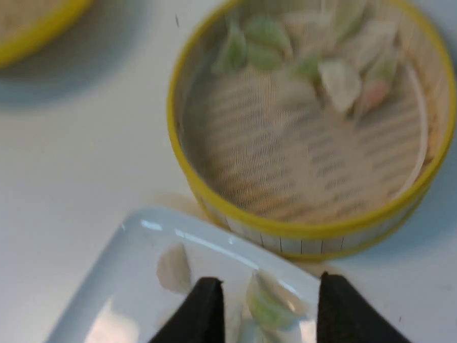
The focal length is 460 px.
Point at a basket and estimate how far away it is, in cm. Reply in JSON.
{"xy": [326, 239], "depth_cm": 39.7}
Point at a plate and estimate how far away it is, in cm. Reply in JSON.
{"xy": [120, 306], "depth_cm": 43.5}
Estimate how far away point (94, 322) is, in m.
0.430
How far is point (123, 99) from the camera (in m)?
0.529
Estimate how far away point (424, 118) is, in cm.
43.9
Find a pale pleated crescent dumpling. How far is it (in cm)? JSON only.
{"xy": [339, 75], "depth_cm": 45.5}
